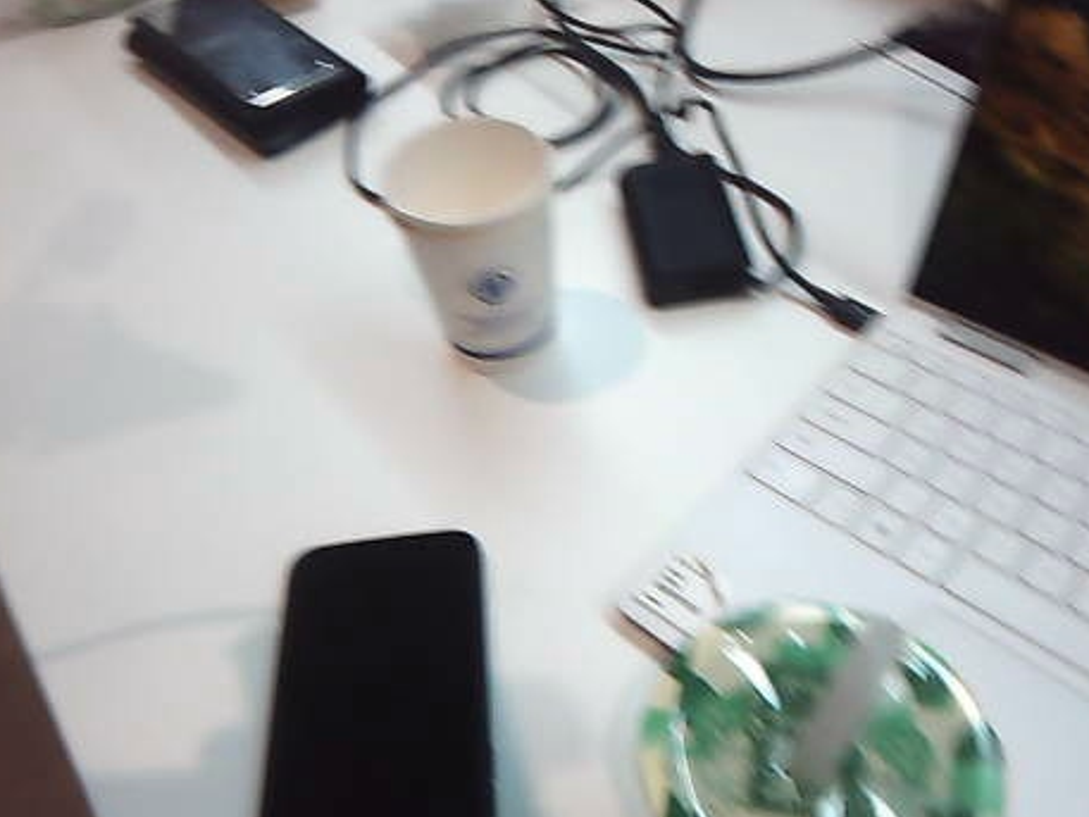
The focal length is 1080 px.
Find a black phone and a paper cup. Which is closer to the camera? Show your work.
Black phone: pixel (377, 777), depth ≈ 37.8 cm
Paper cup: pixel (473, 182), depth ≈ 48.0 cm
Comparison: 37.8 < 48.0
Answer: black phone
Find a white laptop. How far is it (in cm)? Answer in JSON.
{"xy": [1044, 470], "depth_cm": 42.7}
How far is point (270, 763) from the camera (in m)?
0.386
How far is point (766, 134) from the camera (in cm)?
59.5
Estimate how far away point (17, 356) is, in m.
0.554
